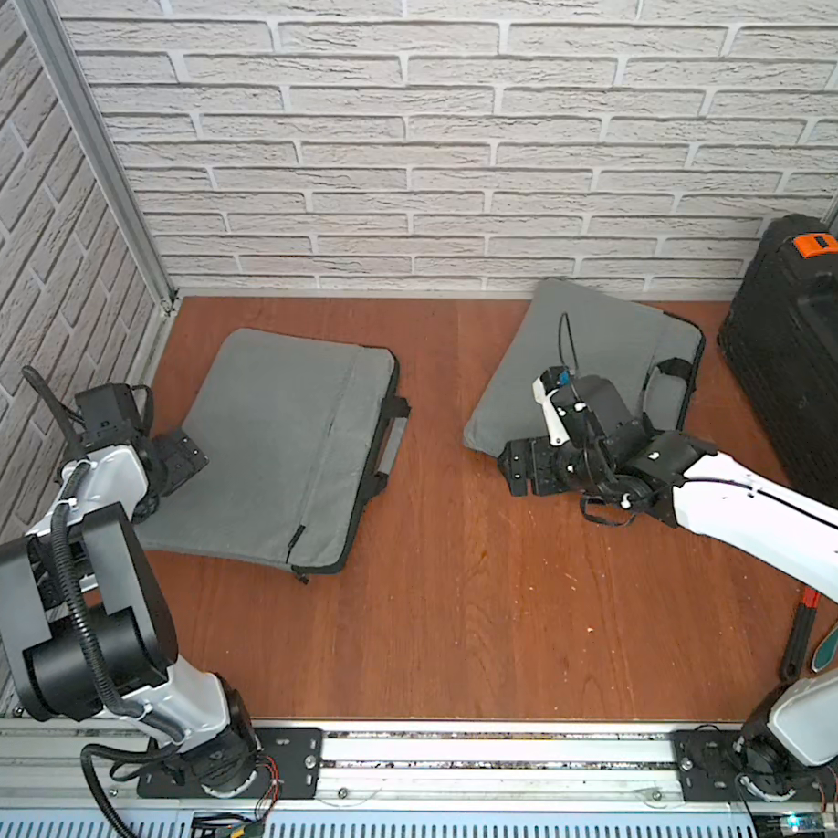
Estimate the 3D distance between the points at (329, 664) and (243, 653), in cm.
11.2
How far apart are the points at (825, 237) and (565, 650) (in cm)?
65.9
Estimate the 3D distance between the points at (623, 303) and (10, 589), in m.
1.011
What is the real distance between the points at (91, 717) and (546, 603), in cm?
56.0
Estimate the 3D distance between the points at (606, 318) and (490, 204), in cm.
28.7
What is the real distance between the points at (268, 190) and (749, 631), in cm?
97.1
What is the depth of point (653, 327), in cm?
115.9
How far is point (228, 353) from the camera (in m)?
1.109
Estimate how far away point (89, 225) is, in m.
1.019
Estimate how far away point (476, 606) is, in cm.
87.7
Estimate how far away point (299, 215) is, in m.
1.141
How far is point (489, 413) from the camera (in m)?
1.030
